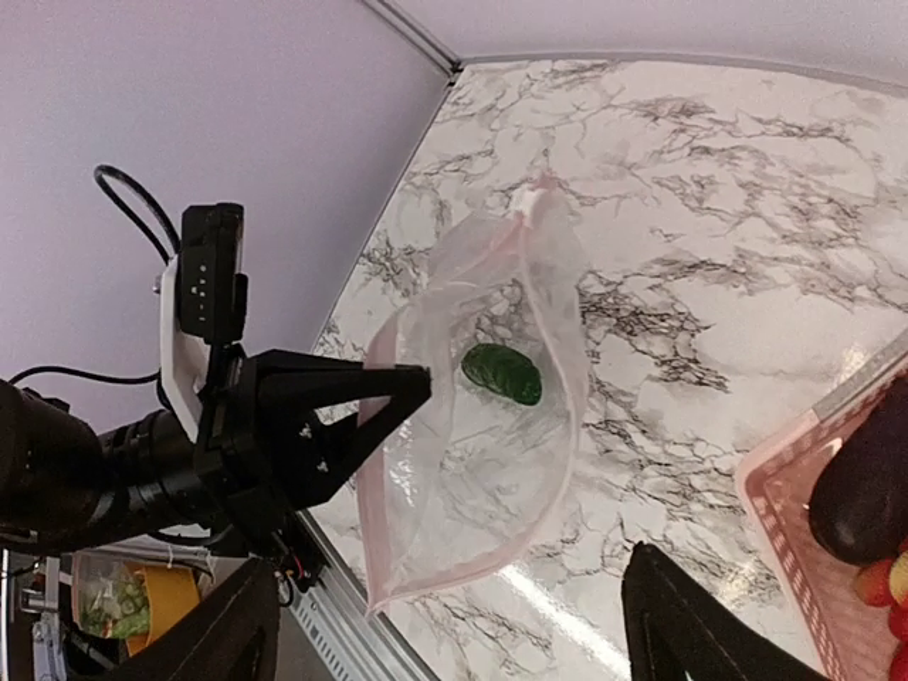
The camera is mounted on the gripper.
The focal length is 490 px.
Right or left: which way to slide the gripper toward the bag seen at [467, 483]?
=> Right.
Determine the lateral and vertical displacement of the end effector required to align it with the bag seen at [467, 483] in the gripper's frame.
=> Right 1 inch; down 10 inches.
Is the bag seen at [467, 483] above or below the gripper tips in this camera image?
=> The bag seen at [467, 483] appears above the gripper tips in the camera image.
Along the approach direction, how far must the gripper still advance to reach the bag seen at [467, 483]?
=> 12 inches.
